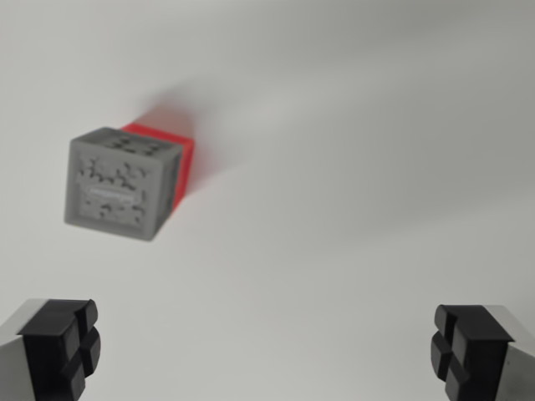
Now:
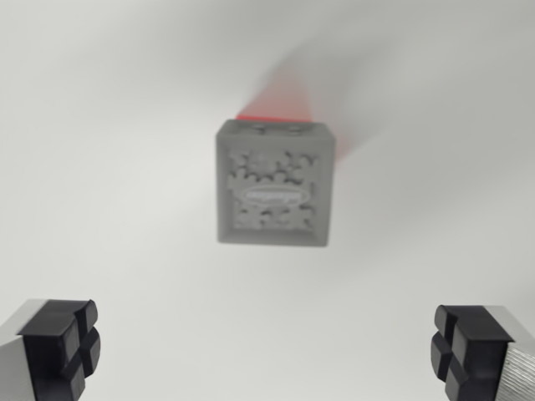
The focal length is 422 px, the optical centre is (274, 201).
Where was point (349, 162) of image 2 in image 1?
[220, 179]
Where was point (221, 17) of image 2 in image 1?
[126, 40]
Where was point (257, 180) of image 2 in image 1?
[100, 180]
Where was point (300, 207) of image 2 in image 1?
[133, 207]
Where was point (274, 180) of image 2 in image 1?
[114, 183]
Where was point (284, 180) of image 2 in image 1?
[122, 185]
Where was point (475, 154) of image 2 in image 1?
[321, 192]
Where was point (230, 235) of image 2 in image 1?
[74, 219]
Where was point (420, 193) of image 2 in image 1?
[275, 215]
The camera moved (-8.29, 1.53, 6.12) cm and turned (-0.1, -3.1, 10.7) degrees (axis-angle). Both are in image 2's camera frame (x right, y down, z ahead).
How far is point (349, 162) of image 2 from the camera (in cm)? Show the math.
In image 1: (220, 179)
Lens distortion: small
Without the rotation = (220, 179) rotated by (0.1, 3.1, -10.7) degrees = (240, 187)
Shift in x = 240 − 349 = -109 px
Pixels from centre = 240 − 274 = -34 px
Depth = (focal length × move right − pixels from centre × move ahead) ÷ shift = (422 × (-8.29) − (-34) × 6.12) ÷ (-109) = (-3498.38 − (-208.08)) ÷ (-109) = -3290.3 ÷ (-109) = 30.2 cm
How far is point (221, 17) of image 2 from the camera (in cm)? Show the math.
In image 1: (126, 40)
Lens distortion: small
Without the rotation = (126, 40) rotated by (0.1, 3.1, -10.7) degrees = (124, 70)
Shift in x = 124 − 221 = -97 px
Pixels from centre = 124 − 274 = -150 px
Depth = (focal length × move right − pixels from centre × move ahead) ÷ shift = (422 × (-8.29) − (-150) × 6.12) ÷ (-97) = (-3498.38 − (-918)) ÷ (-97) = -2580.38 ÷ (-97) = 26.6 cm
